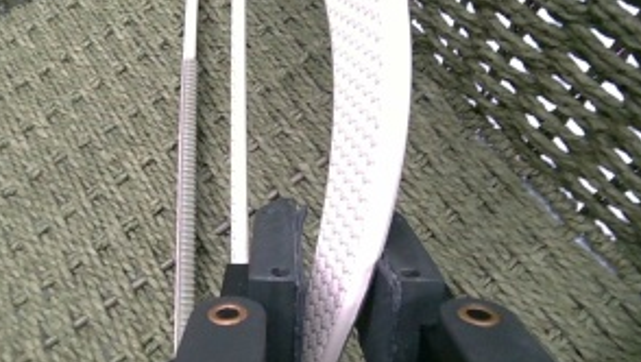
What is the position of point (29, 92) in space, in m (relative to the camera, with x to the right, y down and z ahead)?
(-0.141, -0.043, 0.219)

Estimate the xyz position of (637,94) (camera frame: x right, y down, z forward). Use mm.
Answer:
(84, -23, 136)

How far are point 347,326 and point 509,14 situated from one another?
11.9 centimetres

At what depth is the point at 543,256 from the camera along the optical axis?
0.179 m

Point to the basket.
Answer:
(14, 171)

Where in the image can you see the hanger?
[360, 149]

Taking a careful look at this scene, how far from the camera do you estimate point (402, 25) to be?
0.081m

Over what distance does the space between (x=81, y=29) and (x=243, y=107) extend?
10.0cm

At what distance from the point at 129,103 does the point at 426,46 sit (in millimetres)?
133

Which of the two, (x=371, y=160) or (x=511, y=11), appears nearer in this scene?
(x=371, y=160)

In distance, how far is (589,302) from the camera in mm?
172

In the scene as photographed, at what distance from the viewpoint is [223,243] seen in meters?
0.185

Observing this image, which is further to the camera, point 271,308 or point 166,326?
point 166,326

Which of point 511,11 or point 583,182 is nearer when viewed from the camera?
point 511,11

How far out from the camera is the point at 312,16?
0.759 feet

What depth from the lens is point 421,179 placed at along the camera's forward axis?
19.3cm

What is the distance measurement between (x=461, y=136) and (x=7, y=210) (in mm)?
195

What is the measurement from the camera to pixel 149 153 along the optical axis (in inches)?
7.92

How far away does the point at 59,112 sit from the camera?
21.2 centimetres
